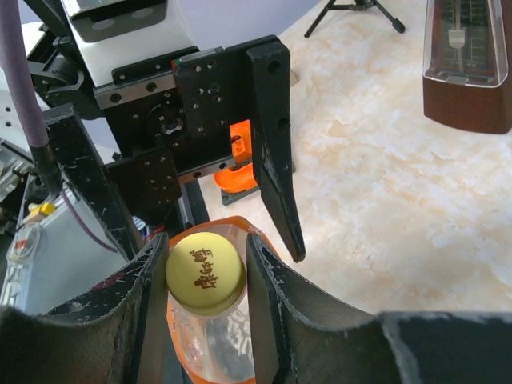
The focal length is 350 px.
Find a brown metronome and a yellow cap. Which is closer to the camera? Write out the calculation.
Brown metronome: at (491, 58), depth ≈ 32.0 cm
Yellow cap: at (203, 268), depth ≈ 12.5 cm
Compare the depths: 12.5 < 32.0
Closer to the camera: yellow cap
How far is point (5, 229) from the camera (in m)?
1.740
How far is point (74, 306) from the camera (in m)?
0.075
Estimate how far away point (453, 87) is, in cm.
36.5
